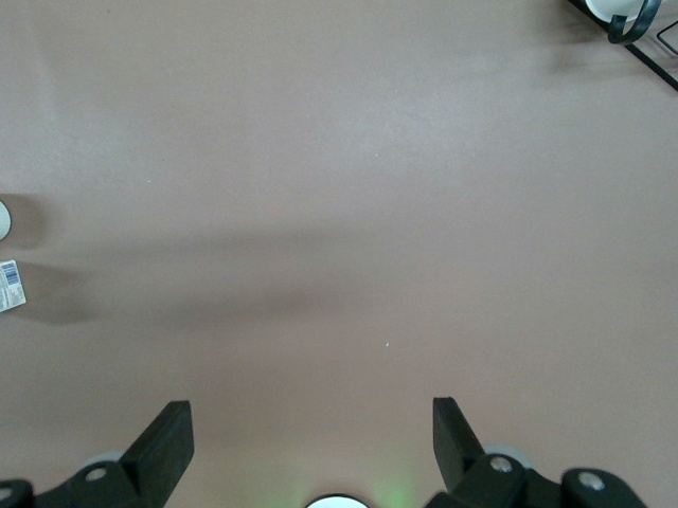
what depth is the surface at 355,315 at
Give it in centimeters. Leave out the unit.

63.9

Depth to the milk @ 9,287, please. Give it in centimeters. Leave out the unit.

62.0

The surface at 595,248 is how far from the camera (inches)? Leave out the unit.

23.9

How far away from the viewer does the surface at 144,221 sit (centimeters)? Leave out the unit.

61.8

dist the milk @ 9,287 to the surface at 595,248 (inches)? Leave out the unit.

35.0

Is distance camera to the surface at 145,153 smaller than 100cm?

yes

